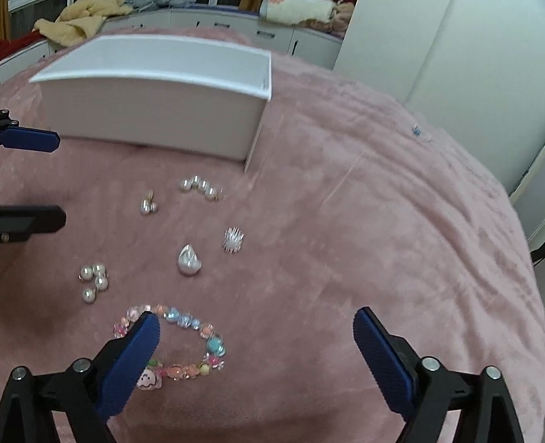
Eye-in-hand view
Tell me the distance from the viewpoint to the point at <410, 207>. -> 0.305m
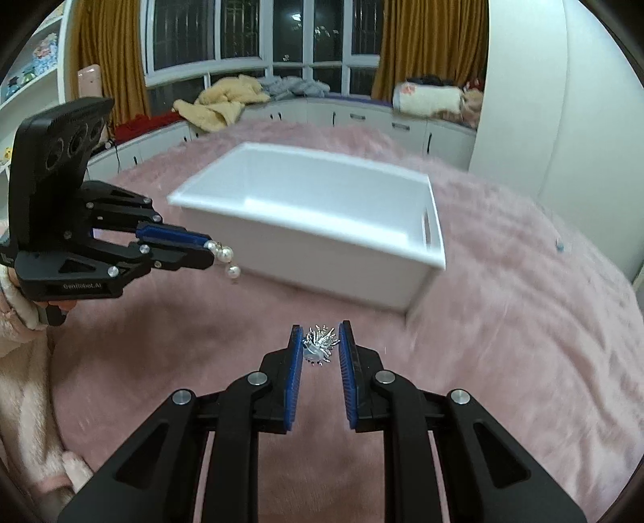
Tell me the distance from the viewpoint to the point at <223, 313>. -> 0.255m
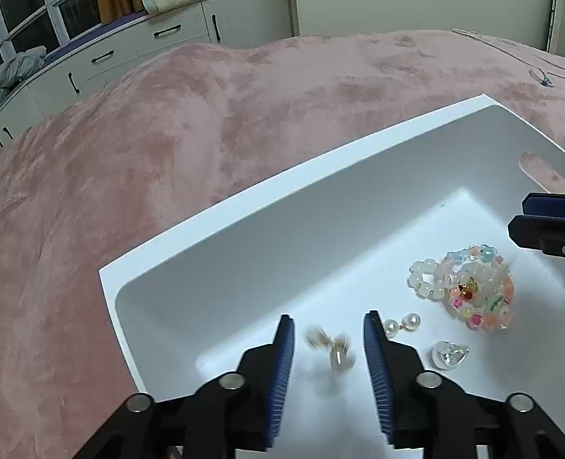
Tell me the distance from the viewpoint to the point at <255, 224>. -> 0.137m
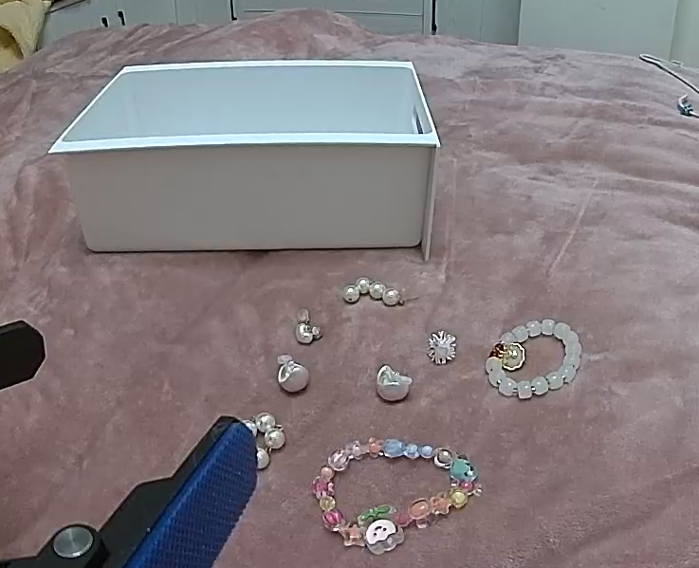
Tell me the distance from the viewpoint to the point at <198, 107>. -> 0.537m
